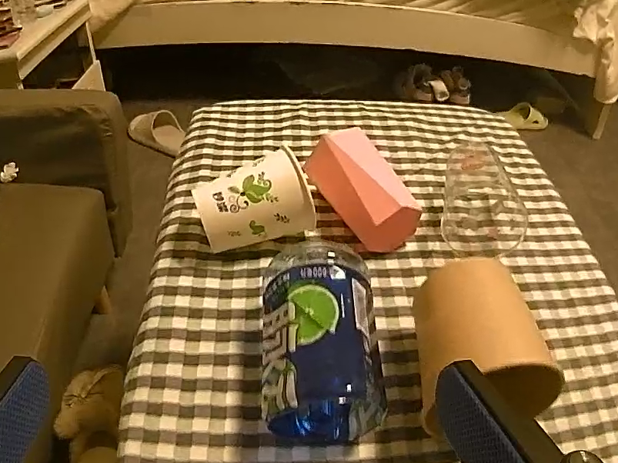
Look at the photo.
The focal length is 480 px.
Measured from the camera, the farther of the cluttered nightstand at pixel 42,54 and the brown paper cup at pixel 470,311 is the cluttered nightstand.
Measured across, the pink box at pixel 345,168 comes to 56 mm.
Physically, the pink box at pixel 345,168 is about 106 mm in length.
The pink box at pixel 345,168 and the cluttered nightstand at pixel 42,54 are 922 mm apart.
